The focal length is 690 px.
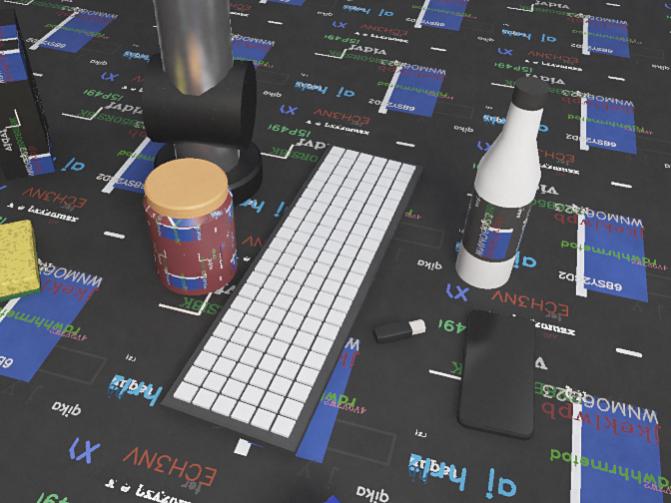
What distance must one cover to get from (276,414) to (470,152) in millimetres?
487

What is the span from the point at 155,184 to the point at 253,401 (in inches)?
8.96

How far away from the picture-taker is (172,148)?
0.851 metres

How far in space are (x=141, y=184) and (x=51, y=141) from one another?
0.160 m

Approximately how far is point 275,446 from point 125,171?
44.4 centimetres

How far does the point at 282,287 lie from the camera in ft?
2.357

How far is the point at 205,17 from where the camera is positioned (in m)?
0.682

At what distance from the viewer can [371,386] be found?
651mm

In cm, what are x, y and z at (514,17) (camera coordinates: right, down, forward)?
(32.0, -41.8, 123.6)

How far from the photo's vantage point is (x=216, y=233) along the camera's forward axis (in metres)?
0.672

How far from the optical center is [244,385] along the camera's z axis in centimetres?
62.5

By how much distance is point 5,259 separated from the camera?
2.346ft

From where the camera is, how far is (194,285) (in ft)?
2.317

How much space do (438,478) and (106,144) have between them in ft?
1.995

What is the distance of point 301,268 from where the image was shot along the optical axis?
735mm

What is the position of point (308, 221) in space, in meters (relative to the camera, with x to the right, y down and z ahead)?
(-0.032, -0.035, 0.793)

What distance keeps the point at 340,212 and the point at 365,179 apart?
71 mm

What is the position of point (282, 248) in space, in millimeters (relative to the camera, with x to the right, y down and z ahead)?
(-59, -4, 757)
